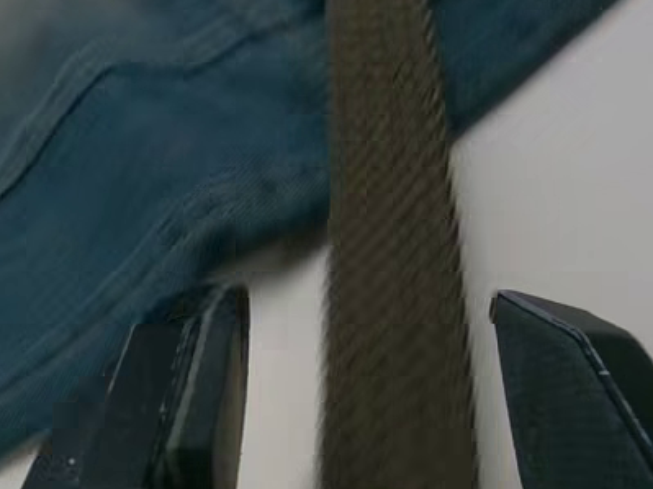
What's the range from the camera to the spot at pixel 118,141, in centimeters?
17.4

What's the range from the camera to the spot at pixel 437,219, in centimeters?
12.6

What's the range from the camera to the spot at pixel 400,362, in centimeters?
11.1

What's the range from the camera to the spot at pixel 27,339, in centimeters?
15.2

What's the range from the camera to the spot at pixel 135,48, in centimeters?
19.0

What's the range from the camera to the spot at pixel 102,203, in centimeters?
16.6

